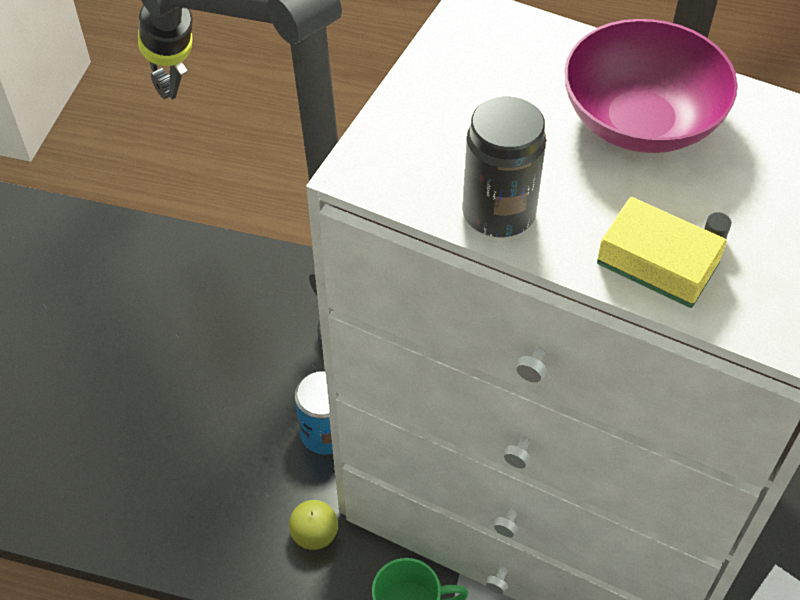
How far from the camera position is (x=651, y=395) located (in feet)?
3.466

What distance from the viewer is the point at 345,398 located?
1352mm

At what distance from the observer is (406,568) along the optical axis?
5.005 ft

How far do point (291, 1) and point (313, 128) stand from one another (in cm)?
18.5

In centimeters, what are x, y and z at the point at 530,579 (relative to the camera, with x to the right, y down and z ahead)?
(16.1, 34.4, 147.0)

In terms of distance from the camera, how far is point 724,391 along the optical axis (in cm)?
100.2

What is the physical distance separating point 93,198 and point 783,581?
195.4 cm

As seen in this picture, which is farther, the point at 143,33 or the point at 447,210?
the point at 143,33

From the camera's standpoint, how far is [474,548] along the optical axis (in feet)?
4.851

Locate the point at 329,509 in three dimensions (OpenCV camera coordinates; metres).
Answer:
(-0.093, 0.276, 1.574)

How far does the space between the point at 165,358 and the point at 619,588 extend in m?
0.762

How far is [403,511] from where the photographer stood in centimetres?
149.5

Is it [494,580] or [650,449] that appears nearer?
[650,449]

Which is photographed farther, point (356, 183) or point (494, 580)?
point (494, 580)

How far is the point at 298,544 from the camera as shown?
1.574 meters

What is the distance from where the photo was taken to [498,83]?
1.161 meters

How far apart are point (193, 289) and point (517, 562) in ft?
2.282
